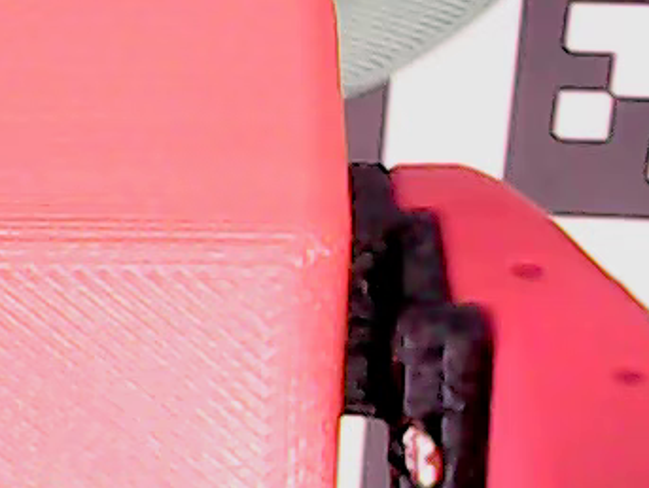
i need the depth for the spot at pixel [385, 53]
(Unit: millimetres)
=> 109 millimetres
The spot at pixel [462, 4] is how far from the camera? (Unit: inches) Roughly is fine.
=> 4 inches
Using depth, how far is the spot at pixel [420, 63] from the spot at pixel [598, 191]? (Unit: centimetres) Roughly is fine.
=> 2 centimetres
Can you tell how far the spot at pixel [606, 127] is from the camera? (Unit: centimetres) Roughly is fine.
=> 11 centimetres
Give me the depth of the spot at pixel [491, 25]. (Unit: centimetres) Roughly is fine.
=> 11 centimetres
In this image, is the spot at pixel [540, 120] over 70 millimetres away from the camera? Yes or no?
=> Yes
